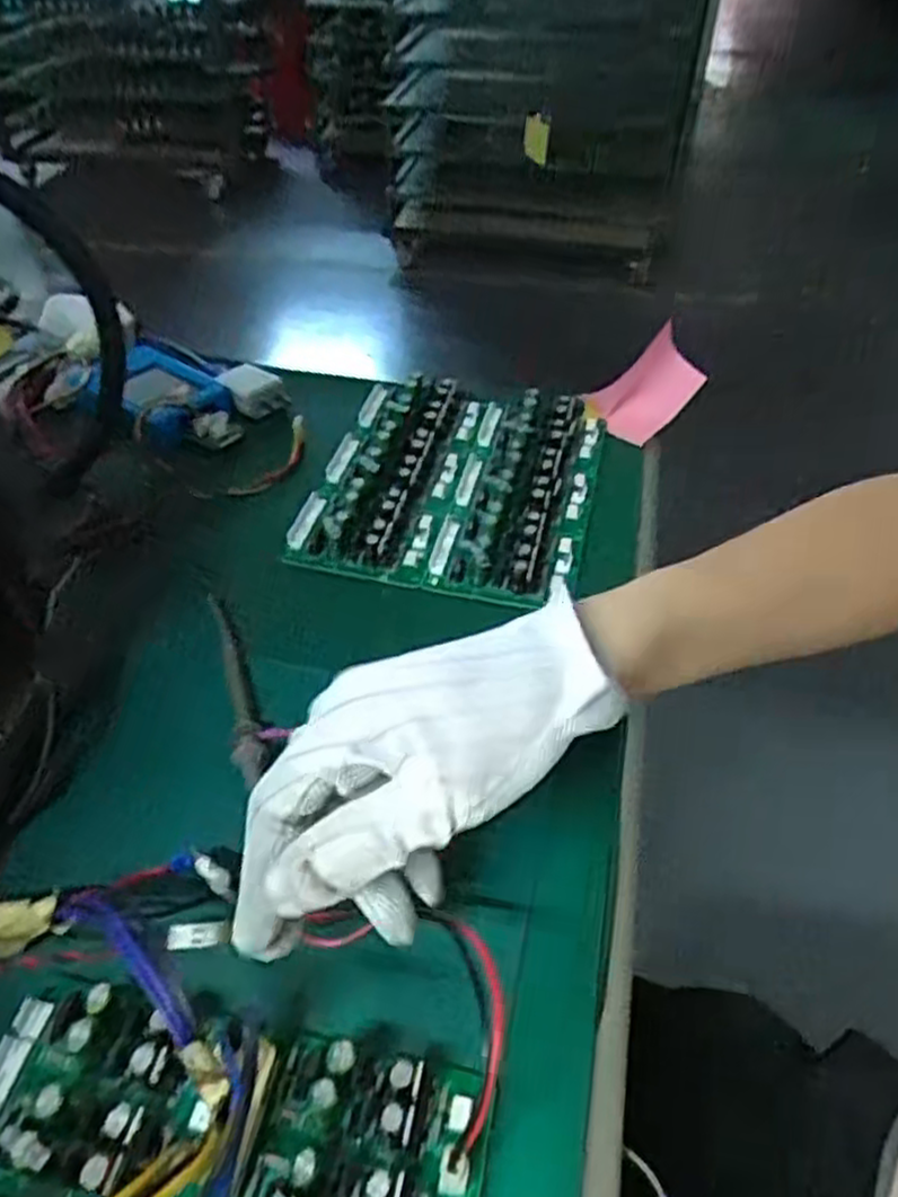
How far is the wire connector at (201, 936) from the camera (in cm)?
32.5
